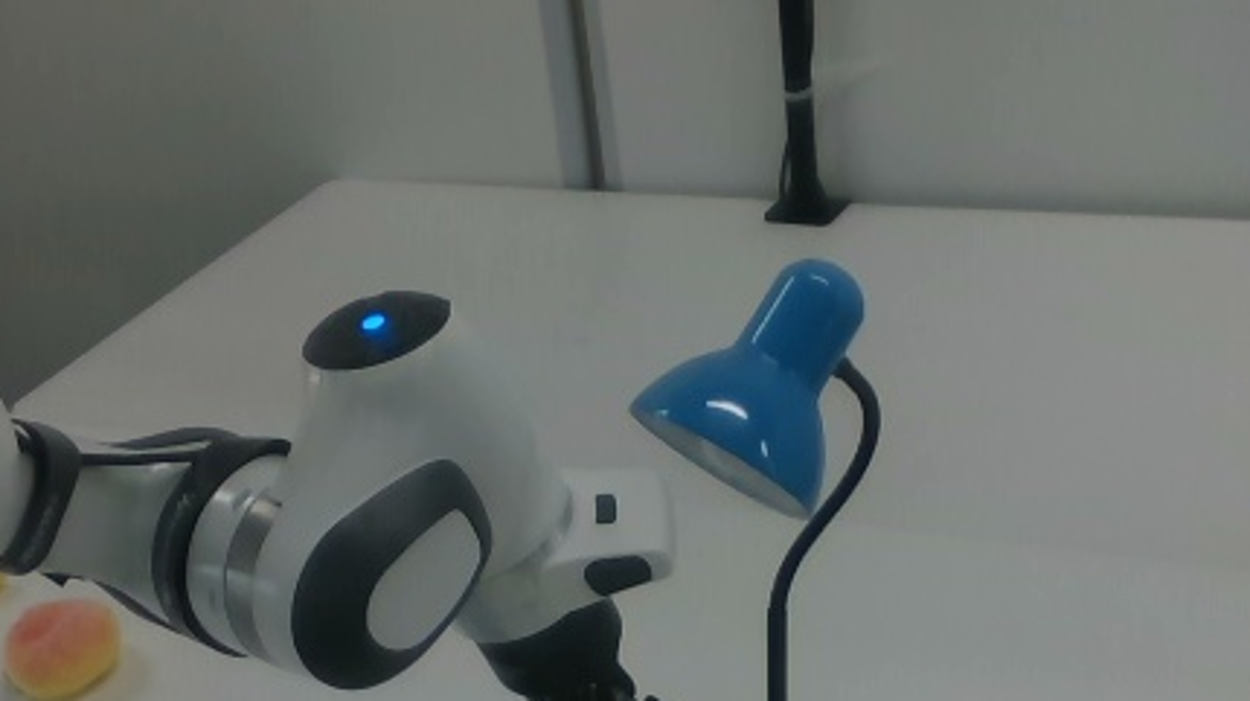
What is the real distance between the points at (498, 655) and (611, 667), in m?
0.06
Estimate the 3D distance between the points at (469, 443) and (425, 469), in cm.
2.8
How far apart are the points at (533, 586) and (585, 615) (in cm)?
5.0
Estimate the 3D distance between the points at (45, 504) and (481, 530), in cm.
19.0
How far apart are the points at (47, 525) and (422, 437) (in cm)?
16.6
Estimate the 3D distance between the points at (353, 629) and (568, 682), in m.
0.18
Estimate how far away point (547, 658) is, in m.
0.90
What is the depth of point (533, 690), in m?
0.92
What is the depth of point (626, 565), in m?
0.86
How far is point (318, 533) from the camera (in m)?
0.75
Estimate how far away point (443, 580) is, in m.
0.78
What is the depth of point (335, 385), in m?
0.77
